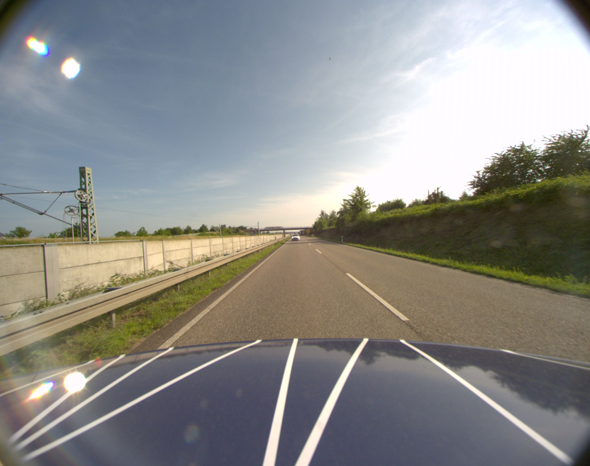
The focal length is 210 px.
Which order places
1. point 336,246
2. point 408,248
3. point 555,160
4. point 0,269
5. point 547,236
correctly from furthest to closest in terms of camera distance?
point 555,160
point 336,246
point 408,248
point 547,236
point 0,269

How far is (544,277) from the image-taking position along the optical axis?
6844 millimetres

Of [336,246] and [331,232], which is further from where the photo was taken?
[331,232]

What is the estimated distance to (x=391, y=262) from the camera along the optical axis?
10.4 meters

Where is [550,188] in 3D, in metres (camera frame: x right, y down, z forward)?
(11.76, -2.18, 9.58)

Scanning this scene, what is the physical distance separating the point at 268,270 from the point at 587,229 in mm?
12120

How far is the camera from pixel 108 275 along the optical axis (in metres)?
10.9

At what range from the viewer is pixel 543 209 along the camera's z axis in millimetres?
9783

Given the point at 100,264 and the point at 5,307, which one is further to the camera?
the point at 100,264

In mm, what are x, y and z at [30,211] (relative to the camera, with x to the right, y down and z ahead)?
(-14767, -1295, 11529)

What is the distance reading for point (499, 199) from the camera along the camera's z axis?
40.0ft

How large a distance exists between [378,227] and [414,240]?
406 inches

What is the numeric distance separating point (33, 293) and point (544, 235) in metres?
20.4

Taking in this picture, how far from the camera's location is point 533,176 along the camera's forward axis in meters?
24.7

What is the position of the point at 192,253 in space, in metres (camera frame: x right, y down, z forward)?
(-11.66, 2.02, 23.24)

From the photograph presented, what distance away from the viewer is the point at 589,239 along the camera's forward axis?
7.01 m

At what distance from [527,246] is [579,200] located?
10.4ft

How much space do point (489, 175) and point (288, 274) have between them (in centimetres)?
3777

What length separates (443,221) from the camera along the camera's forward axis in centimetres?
1604

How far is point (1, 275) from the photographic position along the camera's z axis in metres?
7.30

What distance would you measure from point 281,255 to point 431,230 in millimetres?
11839

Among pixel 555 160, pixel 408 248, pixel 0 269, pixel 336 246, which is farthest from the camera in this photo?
pixel 555 160

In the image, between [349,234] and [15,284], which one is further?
[349,234]
